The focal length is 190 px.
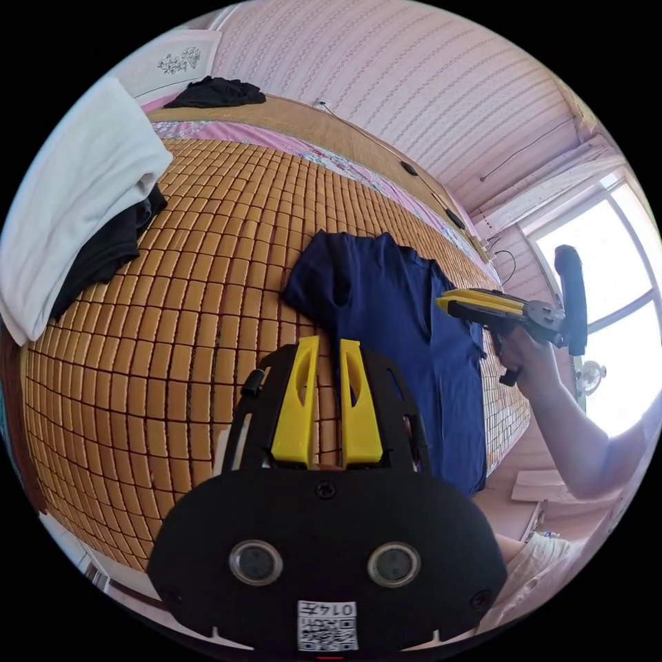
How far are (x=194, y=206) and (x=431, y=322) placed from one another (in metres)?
0.50

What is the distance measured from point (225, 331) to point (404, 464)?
216 millimetres

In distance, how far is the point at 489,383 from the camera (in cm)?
50.3

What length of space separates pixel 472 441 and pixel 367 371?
497mm

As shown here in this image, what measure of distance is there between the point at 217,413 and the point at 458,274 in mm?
785

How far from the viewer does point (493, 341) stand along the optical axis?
616 millimetres

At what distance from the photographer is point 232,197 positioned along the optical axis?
9.97 inches

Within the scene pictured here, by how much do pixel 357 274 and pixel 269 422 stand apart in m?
0.30

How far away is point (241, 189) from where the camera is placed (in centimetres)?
26.7

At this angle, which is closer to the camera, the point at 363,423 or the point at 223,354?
the point at 363,423

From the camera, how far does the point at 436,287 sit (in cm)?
45.1

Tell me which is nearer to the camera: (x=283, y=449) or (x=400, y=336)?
(x=283, y=449)

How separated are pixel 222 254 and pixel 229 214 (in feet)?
0.28

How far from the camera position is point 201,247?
211mm

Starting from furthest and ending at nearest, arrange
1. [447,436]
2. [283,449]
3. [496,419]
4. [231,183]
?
[496,419] → [447,436] → [231,183] → [283,449]

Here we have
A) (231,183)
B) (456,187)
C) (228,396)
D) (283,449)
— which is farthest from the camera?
(456,187)

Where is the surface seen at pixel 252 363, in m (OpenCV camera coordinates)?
(-0.092, 0.027, 0.210)

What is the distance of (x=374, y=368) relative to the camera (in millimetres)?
97

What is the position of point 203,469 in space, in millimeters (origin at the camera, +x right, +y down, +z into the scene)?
(-134, 136, 148)

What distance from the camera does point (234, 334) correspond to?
21.0 cm

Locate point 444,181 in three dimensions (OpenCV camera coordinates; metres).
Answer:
(1.030, -1.454, 1.264)

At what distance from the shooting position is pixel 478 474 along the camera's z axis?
0.37 metres

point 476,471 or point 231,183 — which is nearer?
point 231,183
